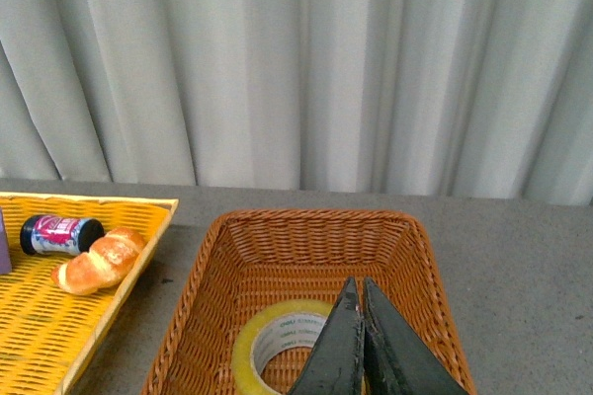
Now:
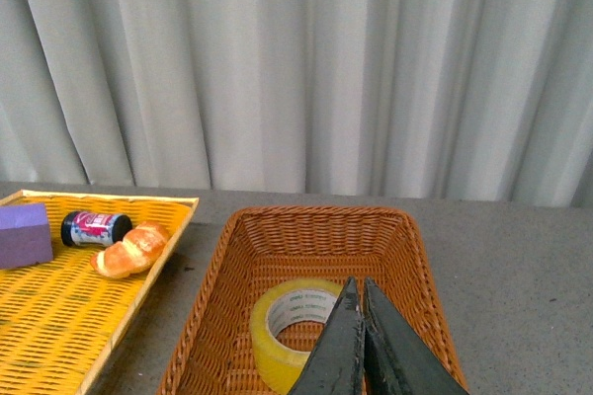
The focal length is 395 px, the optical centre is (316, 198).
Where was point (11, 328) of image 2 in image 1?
out of view
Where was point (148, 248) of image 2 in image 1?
[118, 260]
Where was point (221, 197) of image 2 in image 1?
[207, 195]
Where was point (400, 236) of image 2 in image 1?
[407, 244]
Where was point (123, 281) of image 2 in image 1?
[90, 298]
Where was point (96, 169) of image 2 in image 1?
[67, 163]
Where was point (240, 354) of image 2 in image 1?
[222, 389]
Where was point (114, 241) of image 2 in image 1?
[80, 250]
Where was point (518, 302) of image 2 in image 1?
[540, 320]
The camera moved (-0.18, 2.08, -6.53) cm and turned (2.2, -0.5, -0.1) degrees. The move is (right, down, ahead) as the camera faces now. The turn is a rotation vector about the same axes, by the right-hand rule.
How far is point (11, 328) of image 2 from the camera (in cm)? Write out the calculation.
Match in image 1: out of view, so can't triangulate
Depth by eye ≈ 42.9 cm
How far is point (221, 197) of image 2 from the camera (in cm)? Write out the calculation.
Match in image 1: (207, 195)
Lens distortion: small
Corrected for the turn = (207, 195) rotated by (-2.2, 0.5, 0.1) degrees = (211, 210)
Disparity in y = 210 - 197 = 13 px
Pixels from centre = 210 - 198 = 12 px
Depth = (focal length × move down - pixels from centre × move ahead) / disparity = (395 × 2.08 - 12 × (-6.53)) / 13 = (821.6 - (-78.36)) / 13 = 899.96 / 13 = 69.2 cm
